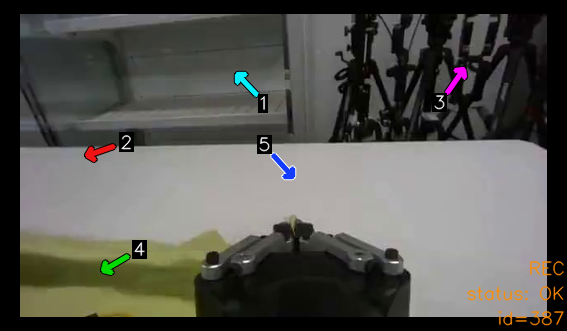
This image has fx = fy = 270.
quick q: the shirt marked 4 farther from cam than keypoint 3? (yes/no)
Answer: No
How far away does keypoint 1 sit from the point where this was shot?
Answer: 1301 mm
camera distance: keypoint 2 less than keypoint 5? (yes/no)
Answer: No
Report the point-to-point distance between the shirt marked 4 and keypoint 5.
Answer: 262 mm
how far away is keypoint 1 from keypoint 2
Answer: 855 mm
